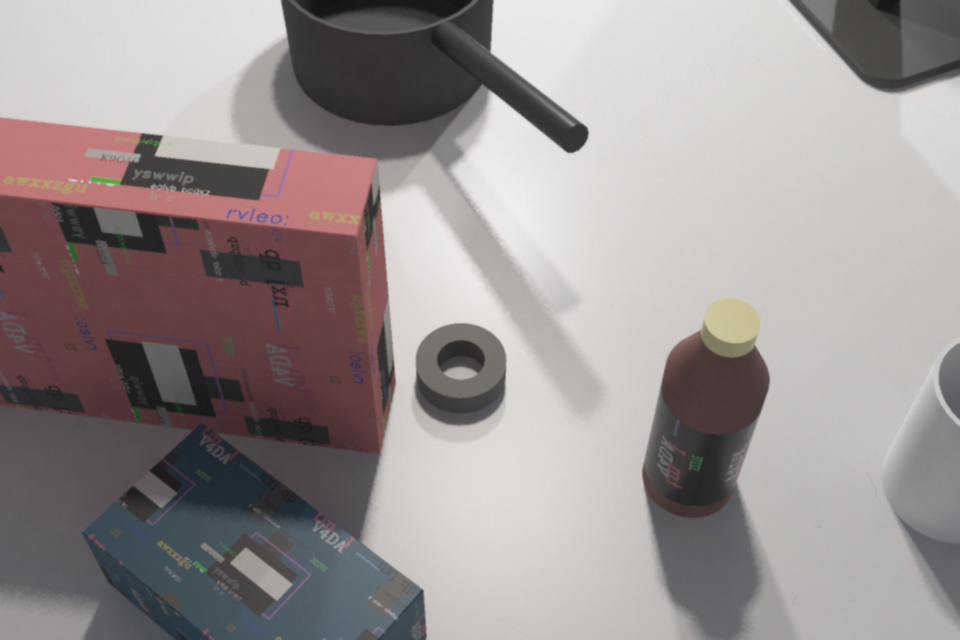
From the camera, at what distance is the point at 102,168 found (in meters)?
0.664

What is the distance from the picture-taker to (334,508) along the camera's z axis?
78.8 centimetres

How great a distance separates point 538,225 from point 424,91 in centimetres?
14.2

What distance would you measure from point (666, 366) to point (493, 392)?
15.3 centimetres

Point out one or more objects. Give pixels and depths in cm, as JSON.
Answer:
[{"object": "bottle", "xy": [706, 412], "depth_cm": 69.2}]

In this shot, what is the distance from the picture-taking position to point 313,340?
28.23 inches

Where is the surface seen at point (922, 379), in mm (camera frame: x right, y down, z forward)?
(300, 40, 850)

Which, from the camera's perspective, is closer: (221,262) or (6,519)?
(221,262)

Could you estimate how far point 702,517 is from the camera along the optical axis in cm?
78.6

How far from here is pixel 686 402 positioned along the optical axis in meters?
0.696

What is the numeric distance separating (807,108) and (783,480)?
0.348 m

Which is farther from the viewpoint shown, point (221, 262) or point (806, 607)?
point (806, 607)

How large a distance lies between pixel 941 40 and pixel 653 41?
0.238 meters

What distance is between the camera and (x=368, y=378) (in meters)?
0.741

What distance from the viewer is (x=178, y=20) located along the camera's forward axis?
106.5 centimetres

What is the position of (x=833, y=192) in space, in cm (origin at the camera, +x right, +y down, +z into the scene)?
(26.9, -9.7, 95.2)

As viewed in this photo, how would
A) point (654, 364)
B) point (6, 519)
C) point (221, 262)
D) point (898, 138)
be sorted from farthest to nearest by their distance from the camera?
point (898, 138) → point (654, 364) → point (6, 519) → point (221, 262)

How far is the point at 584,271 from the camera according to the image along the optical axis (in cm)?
90.4
